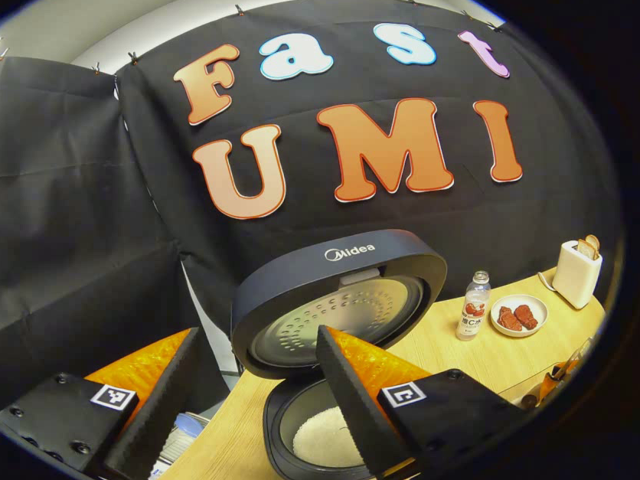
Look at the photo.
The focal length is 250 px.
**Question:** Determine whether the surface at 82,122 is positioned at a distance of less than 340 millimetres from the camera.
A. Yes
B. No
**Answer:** B.

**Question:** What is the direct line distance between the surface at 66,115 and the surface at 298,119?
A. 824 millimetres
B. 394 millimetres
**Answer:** A.

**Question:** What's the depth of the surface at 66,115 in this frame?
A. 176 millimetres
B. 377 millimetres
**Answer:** B.

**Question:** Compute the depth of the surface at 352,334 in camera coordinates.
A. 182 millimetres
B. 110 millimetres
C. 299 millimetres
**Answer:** C.

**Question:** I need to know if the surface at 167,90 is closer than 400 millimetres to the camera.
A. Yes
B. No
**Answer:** B.

